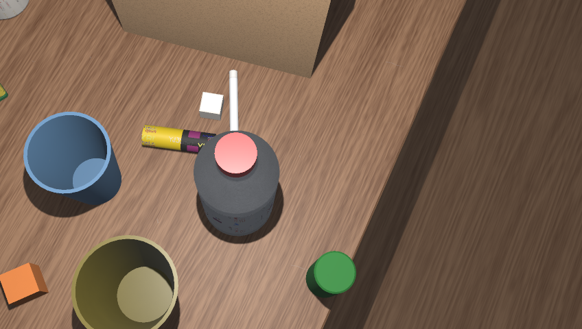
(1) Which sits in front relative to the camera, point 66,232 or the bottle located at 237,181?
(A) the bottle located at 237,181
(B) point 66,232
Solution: A
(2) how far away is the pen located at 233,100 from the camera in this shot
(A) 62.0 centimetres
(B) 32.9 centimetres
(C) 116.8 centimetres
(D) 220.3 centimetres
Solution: A
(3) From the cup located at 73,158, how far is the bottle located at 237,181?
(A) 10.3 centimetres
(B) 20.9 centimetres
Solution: B
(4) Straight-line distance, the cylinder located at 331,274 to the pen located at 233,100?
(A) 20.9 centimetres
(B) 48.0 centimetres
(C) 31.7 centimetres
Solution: A
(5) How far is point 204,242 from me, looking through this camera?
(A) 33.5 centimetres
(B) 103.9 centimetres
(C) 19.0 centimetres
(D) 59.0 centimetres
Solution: D
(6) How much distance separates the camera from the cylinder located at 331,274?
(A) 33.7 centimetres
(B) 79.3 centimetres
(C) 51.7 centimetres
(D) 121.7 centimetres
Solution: C
